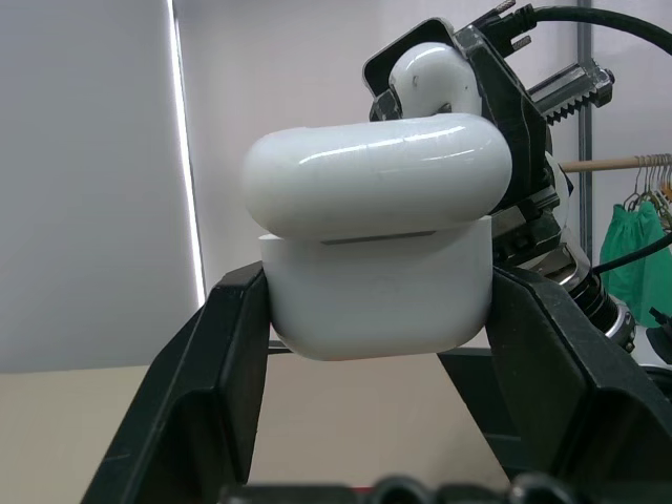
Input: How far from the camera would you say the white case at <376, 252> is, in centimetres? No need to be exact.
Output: Its depth is about 9 centimetres.
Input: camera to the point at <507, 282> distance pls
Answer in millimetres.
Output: Its depth is about 85 millimetres.
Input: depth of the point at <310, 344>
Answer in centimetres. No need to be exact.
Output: Approximately 9 centimetres.
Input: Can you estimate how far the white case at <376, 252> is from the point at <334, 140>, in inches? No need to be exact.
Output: roughly 1 inch
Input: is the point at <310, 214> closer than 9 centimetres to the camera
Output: yes
